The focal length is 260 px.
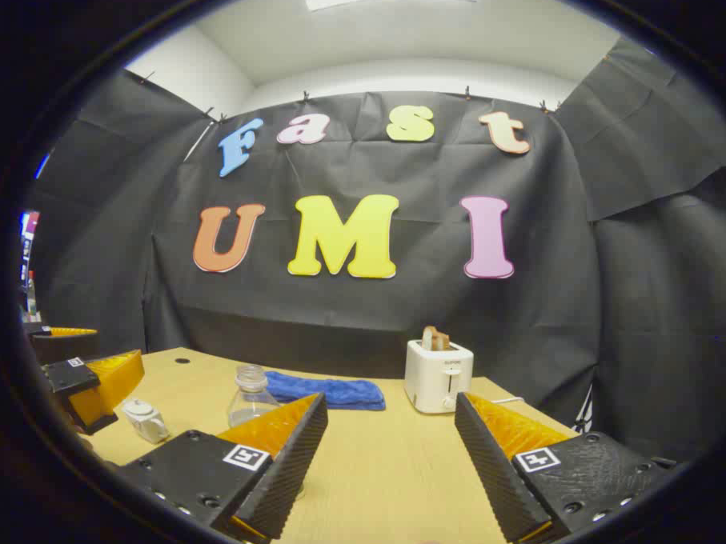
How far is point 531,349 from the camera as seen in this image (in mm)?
638

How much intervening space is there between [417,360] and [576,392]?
63.7 centimetres

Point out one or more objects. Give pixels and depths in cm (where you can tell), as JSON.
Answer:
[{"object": "white toaster", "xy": [439, 375], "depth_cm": 46.7}, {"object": "blue cloth", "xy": [326, 390]}]

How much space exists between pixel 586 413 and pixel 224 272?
146.4cm

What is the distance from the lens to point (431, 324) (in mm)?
725

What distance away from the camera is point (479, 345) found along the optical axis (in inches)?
27.35

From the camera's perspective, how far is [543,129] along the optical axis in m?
0.77

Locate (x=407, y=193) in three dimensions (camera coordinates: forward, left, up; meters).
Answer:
(0.841, -0.148, 0.311)

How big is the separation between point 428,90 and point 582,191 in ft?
3.30

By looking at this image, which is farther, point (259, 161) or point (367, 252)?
point (259, 161)

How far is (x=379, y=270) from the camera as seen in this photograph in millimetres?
786

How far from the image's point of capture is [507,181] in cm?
76.9

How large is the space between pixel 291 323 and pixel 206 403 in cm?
40.6

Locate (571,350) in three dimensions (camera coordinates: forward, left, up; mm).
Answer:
(586, -657, -280)

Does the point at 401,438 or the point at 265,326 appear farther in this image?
the point at 265,326

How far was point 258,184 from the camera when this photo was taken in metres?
0.97

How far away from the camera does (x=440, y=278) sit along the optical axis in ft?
2.43

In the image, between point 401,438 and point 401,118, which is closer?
point 401,438
